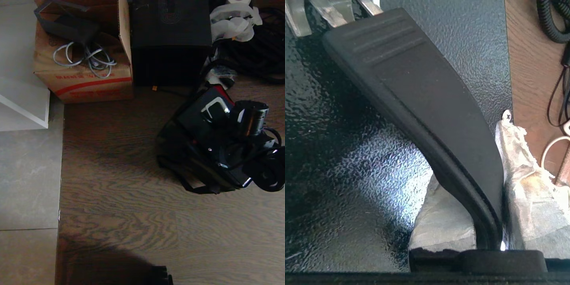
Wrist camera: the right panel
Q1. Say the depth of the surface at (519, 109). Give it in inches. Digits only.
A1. 22.6

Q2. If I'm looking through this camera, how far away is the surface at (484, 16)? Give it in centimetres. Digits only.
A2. 41.5

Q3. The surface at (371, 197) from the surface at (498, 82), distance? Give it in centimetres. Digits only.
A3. 29.9

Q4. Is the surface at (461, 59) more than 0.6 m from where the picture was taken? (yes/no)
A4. No

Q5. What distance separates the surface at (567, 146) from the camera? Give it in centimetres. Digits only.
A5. 71.6

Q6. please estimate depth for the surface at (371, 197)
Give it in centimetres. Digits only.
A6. 36.9

